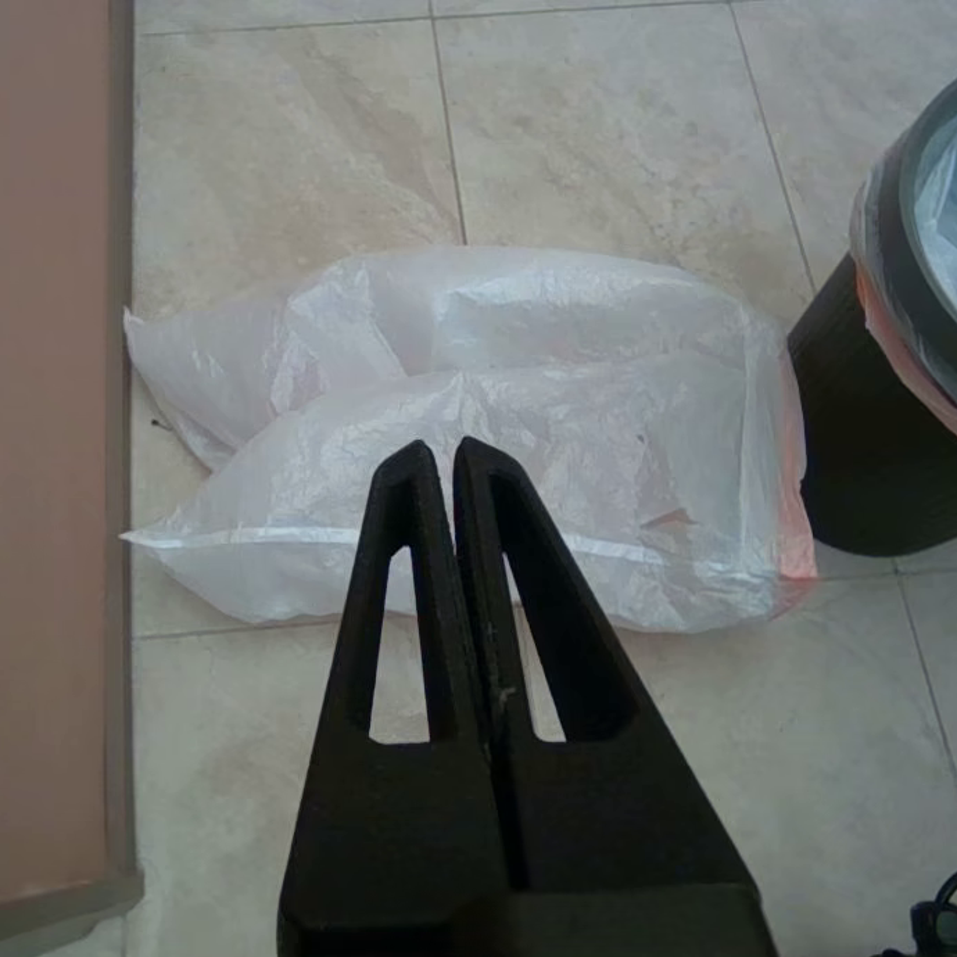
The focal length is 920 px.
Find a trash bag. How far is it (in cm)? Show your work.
Pixel: (583, 358)
Edges: (177, 431), (802, 444)
Span in pixels = sqrt((802 - 177)**2 + (444 - 431)**2) = 625 px
Physical span ~ 45.7 cm
Depth = focal length * physical span / span in pixels = 920 * 45.7 / 625 = 67.3 cm
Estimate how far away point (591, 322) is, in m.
0.687
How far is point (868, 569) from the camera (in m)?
0.725
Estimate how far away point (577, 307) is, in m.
0.691
